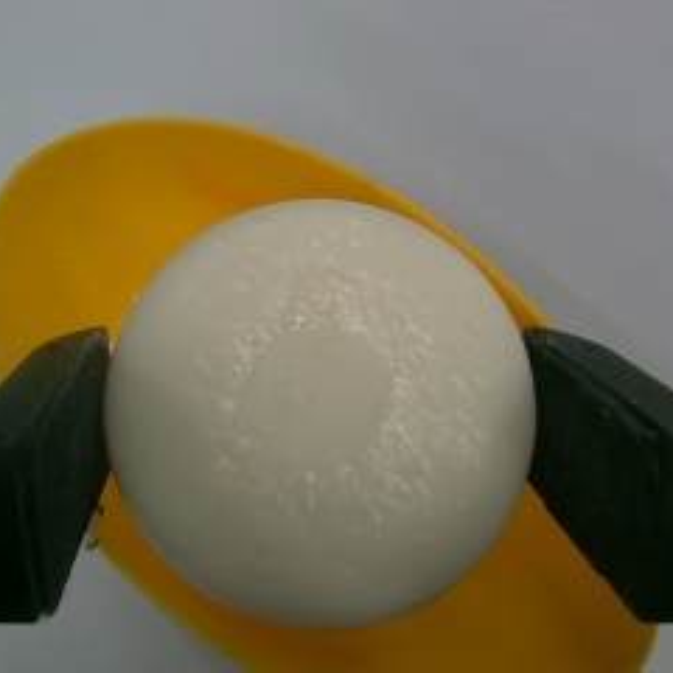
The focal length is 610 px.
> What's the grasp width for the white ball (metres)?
About 0.056 m across.
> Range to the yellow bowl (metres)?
0.119 m or so.
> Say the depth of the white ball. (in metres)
I'd estimate 0.074 m.
